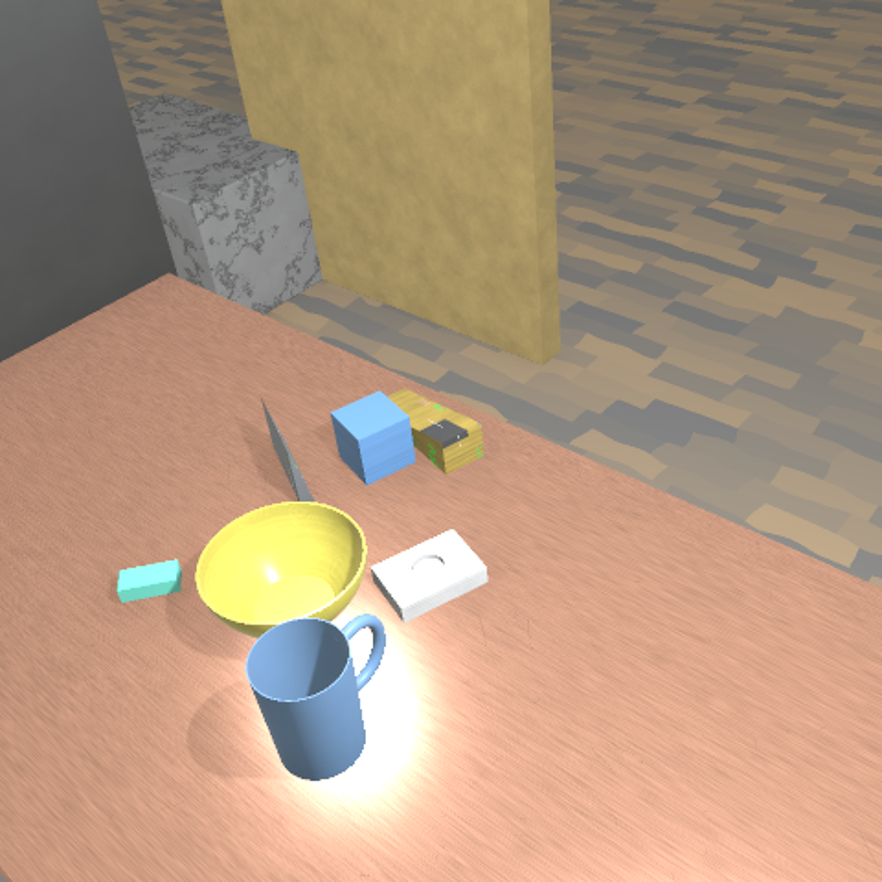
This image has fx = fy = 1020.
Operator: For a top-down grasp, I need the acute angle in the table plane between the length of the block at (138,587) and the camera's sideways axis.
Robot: 10 degrees
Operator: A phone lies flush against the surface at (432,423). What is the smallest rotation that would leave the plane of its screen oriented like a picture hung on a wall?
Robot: 75 degrees
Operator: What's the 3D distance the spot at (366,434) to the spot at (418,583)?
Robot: 17 cm
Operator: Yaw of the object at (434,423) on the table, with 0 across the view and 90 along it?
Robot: 57 degrees
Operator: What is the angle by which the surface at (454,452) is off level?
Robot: 90 degrees
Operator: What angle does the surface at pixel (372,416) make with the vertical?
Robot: 90 degrees
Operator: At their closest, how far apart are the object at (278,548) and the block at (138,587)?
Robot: 5 cm
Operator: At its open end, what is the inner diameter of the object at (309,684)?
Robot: 7 cm
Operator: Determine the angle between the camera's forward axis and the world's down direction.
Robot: 52 degrees
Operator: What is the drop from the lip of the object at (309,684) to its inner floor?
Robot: 9 cm
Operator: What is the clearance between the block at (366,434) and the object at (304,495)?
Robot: 4 cm
